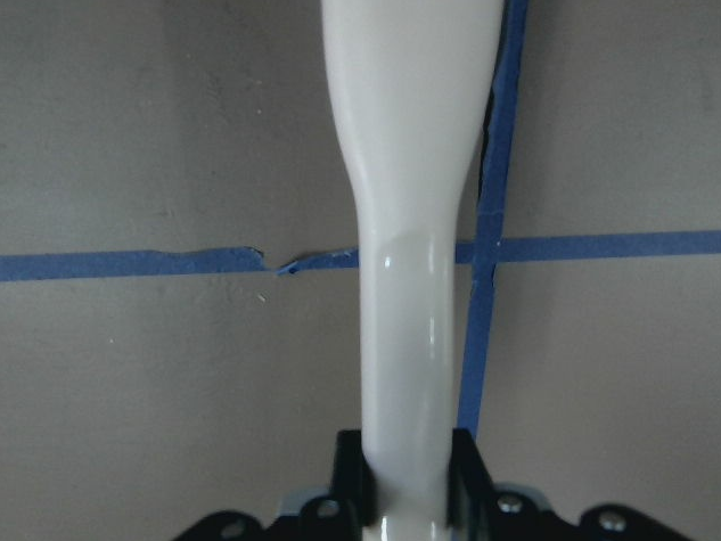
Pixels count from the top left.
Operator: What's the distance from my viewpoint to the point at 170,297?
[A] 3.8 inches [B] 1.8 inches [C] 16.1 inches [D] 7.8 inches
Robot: [D] 7.8 inches
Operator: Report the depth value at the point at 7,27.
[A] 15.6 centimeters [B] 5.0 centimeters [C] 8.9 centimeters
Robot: [A] 15.6 centimeters
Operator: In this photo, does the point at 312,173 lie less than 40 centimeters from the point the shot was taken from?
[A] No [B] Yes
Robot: [B] Yes
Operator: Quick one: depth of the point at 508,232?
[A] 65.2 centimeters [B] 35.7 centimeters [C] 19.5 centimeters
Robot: [C] 19.5 centimeters
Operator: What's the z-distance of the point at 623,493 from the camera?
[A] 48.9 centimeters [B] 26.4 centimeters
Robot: [B] 26.4 centimeters
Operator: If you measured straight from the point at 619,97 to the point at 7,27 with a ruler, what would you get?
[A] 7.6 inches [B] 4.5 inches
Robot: [A] 7.6 inches
